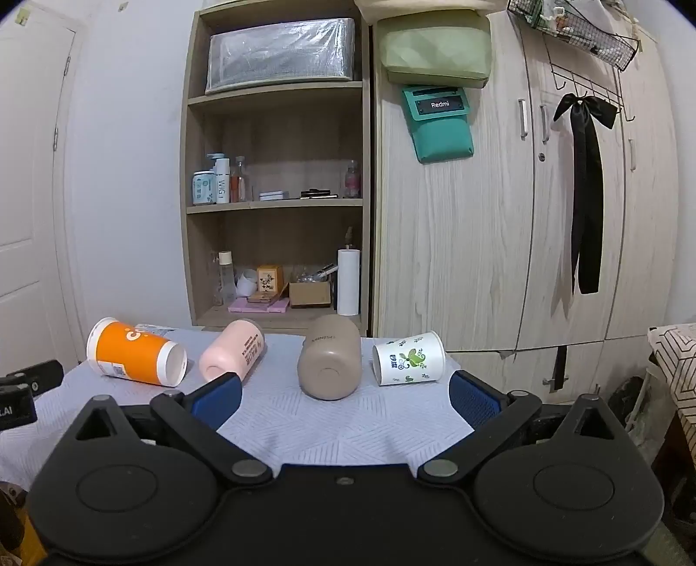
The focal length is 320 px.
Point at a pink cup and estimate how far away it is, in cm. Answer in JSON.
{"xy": [238, 346], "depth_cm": 38.5}
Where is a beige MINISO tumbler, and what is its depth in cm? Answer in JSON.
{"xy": [329, 366], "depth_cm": 34.8}
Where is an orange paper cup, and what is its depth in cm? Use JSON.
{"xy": [119, 350], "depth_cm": 34.4}
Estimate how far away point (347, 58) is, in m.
0.627
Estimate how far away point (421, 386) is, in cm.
39.9
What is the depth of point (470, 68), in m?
0.481
